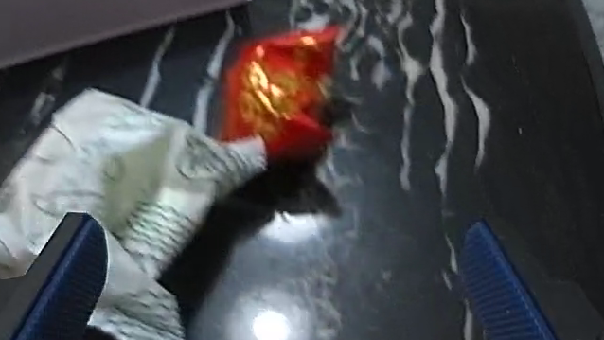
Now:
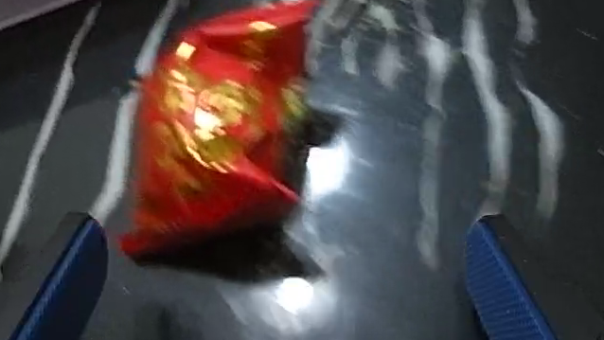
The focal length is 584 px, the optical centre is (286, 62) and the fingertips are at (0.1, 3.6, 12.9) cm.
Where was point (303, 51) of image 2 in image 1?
[331, 58]
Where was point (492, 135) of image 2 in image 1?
[447, 118]
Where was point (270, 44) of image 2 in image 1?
[310, 53]
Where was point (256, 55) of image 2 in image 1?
[302, 59]
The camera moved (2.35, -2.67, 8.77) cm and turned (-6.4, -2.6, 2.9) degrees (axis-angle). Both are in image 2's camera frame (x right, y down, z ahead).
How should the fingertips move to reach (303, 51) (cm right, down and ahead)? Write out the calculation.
In image 1: (331, 58)
Lens distortion: small
Corrected for the turn = (331, 58) rotated by (6.4, 2.6, -2.9) degrees = (356, -11)
Parallax in y = -11 - 51 = -62 px
Pixels from centre = -11 - 62 = -73 px
Depth = (focal length * move down - pixels from centre * move ahead) / parallax = (584 * (-2.67) - (-73) * 8.77) / (-62) = (-1559.28 - (-640.21)) / (-62) = -919.07 / (-62) = 14.8 cm
Right of the camera = (x - centre x) * depth / focal length = (303 - 286) * 14.8 / 584 = 0.4 cm
Down from the camera = (y - centre y) * depth / focal length = (51 - 62) * 14.8 / 584 = -0.3 cm
Offset = (right, down, depth) - fingertips = (0.4, -0.3, 14.8) - (0.1, 3.6, 12.9) = (0.3, -3.9, 1.9) cm
Between the fingers? no
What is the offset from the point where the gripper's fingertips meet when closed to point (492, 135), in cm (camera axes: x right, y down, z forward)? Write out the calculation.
In image 1: (447, 118)
Lens distortion: small
Corrected for the turn = (447, 118) rotated by (6.4, 2.6, -2.9) degrees = (476, 44)
Parallax in y = 44 - 135 = -91 px
Pixels from centre = 44 - 62 = -18 px
Depth = (focal length * move down - pixels from centre * move ahead) / parallax = (584 * (-2.67) - (-18) * 8.77) / (-91) = (-1559.28 - (-157.86)) / (-91) = -1401.42 / (-91) = 15.4 cm
Right of the camera ~ 5.7 cm
Down from the camera ~ 2.0 cm
Offset = (right, down, depth) - fingertips = (5.7, 2.0, 15.4) - (0.1, 3.6, 12.9) = (5.6, -1.6, 2.5) cm
Between the fingers? no
